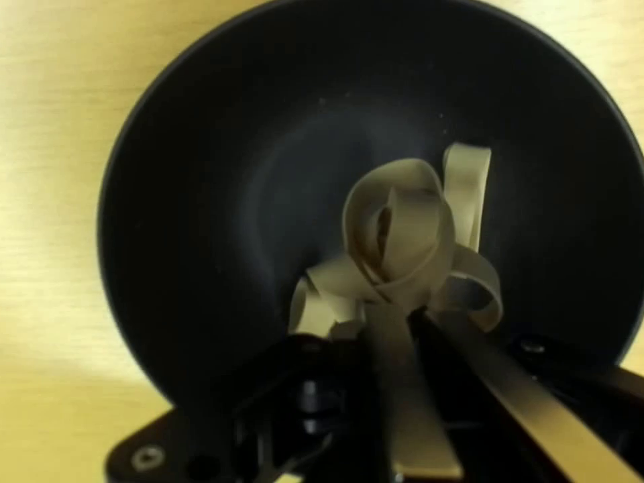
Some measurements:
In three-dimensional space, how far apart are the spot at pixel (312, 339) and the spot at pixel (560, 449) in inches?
about 2.3 inches
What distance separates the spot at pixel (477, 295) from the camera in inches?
about 7.0 inches
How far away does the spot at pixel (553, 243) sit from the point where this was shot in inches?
about 7.1 inches
